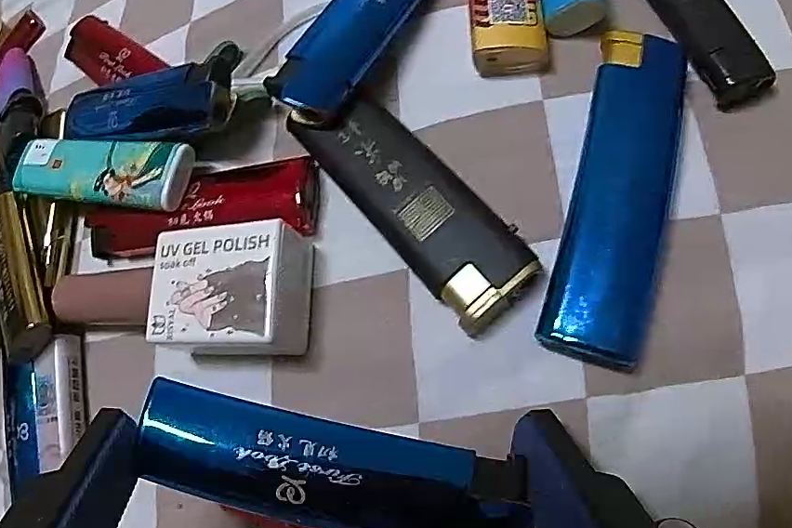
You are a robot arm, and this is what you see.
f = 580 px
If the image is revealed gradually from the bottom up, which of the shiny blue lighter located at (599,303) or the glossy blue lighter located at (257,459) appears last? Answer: the shiny blue lighter
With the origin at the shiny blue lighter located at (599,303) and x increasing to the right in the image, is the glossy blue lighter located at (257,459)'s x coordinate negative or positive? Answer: negative
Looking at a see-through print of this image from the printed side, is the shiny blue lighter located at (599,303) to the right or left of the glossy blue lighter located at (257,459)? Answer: right
